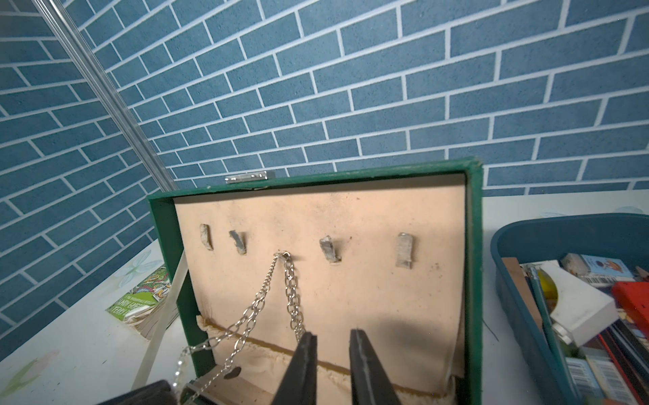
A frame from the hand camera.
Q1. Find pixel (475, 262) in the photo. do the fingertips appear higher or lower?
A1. Lower

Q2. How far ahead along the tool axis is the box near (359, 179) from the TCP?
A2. Roughly 5.3 cm

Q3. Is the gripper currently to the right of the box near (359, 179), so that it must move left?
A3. No

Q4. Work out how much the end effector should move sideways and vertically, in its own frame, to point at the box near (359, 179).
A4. 1.6 cm right, 4.7 cm up

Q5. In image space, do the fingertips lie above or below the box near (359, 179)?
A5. Below

